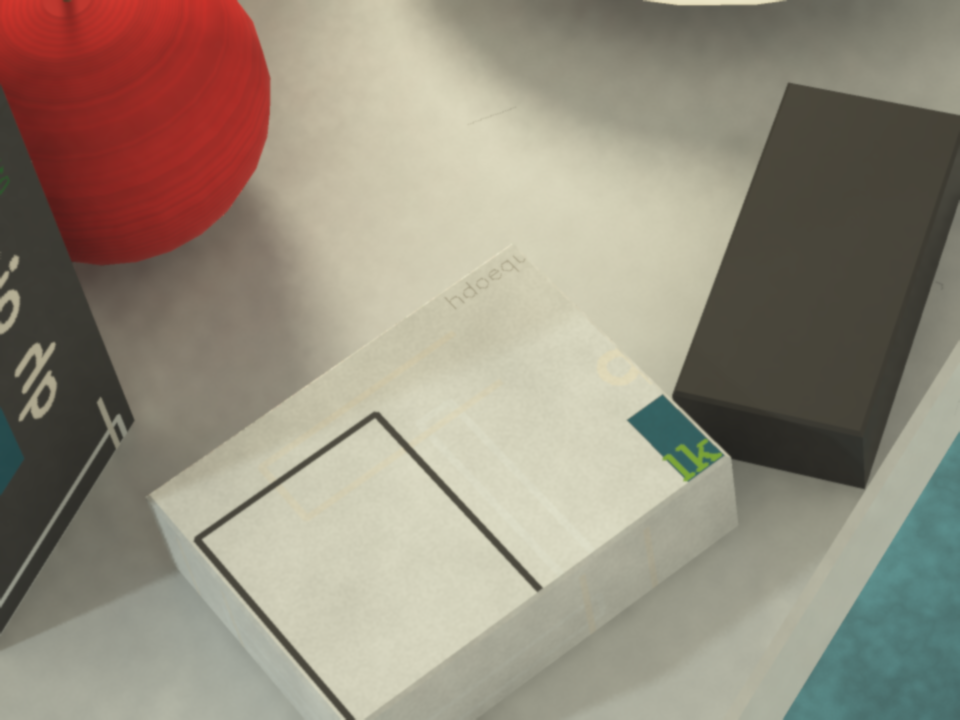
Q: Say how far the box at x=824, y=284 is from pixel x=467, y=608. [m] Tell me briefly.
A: About 0.102 metres, straight-line.
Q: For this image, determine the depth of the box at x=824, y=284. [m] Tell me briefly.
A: That's 0.620 metres.
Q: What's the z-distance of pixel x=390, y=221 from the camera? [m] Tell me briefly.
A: Depth: 0.669 metres.
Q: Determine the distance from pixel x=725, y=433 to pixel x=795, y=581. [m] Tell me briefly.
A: About 0.033 metres, straight-line.
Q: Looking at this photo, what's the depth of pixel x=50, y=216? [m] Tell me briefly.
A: That's 0.587 metres.
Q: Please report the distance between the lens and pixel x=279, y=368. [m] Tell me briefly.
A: Roughly 0.650 metres.
